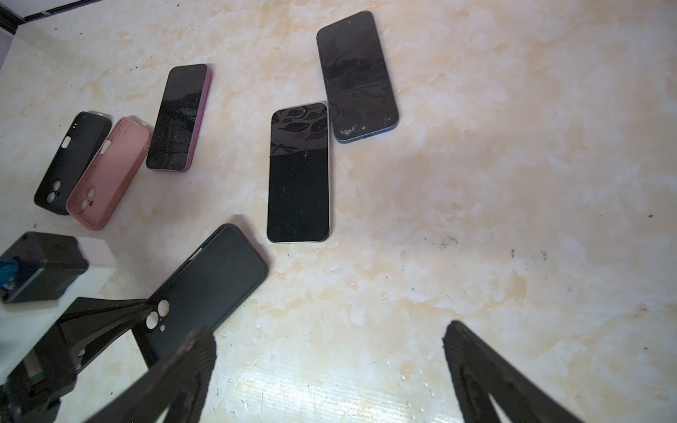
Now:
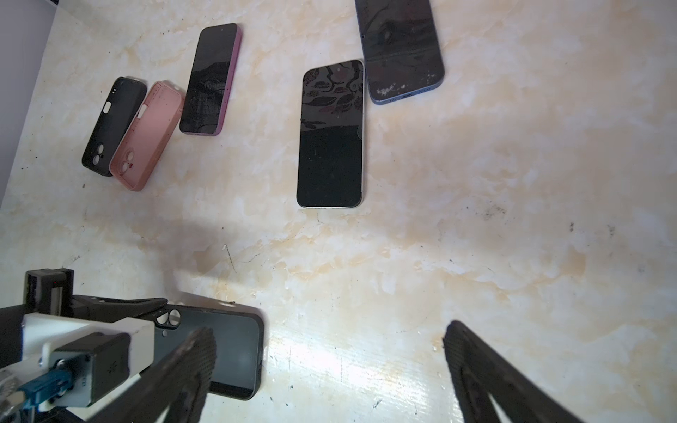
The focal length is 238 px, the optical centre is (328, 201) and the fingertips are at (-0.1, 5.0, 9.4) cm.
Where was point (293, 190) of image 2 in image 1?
[264, 226]
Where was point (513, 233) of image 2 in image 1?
[465, 261]
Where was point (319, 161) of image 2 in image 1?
[288, 197]
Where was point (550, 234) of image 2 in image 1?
[495, 261]
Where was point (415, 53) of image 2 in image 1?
[374, 95]
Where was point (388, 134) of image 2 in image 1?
[352, 171]
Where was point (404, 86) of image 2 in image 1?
[364, 127]
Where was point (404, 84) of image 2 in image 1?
[364, 125]
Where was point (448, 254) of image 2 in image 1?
[410, 283]
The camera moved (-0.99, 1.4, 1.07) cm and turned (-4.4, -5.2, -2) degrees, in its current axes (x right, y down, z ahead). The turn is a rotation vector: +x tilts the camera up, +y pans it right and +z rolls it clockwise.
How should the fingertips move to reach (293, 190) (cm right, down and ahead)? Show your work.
Match in image 1: (264, 226)
Lens distortion: small, but non-square pixels can throw off triangulation
Estimated depth ≈ 26.2 cm
Right of the camera = (x - centre x) * depth / focal length = (293 - 328) * 26.2 / 238 = -3.9 cm
Down from the camera = (y - centre y) * depth / focal length = (190 - 201) * 26.2 / 238 = -1.2 cm
Offset = (right, down, depth) - fingertips = (-3.9, -1.2, 26.2) - (-0.1, 5.0, 9.4) = (-3.8, -6.2, 16.8) cm
Between the fingers? no
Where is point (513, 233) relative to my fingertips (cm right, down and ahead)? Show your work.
Match in image 1: (465, 261)
Lens distortion: small
With the camera's turn undone = (465, 261) rotated by (4.4, 5.2, 2) degrees = (491, 250)
Parallax in x = 491 - 513 = -22 px
Pixels from centre = 491 - 328 = 163 px
Depth = (focal length * move right - pixels from centre * move ahead) / parallax = (238 * (-0.99) - 163 * 1.07) / (-22) = (-235.62 - 174.41) / (-22) = -410.03 / (-22) = 18.6 cm
Right of the camera = (x - centre x) * depth / focal length = (513 - 328) * 18.6 / 238 = 14.5 cm
Down from the camera = (y - centre y) * depth / focal length = (233 - 201) * 18.6 / 238 = 2.5 cm
Offset = (right, down, depth) - fingertips = (14.5, 2.5, 18.6) - (-0.1, 5.0, 9.4) = (14.6, -2.5, 9.2) cm
Between the fingers? no
